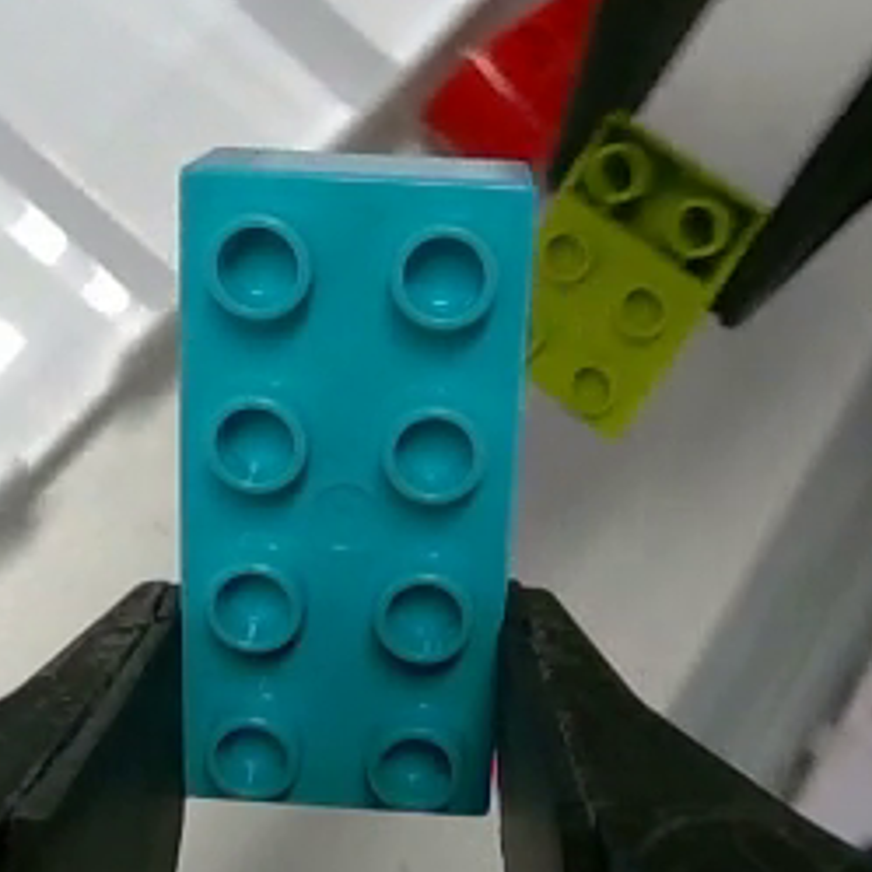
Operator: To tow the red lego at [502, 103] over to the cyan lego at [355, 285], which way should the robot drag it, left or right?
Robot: left
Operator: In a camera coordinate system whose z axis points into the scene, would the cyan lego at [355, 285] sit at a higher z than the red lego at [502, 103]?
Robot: no
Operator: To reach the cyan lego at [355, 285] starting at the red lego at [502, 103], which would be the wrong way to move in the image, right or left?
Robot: right
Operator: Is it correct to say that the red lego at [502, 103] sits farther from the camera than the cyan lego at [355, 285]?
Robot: yes
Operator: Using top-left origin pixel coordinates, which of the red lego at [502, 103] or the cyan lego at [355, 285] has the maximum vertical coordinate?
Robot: the cyan lego
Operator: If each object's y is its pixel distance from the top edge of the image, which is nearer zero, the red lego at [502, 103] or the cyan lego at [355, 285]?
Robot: the red lego
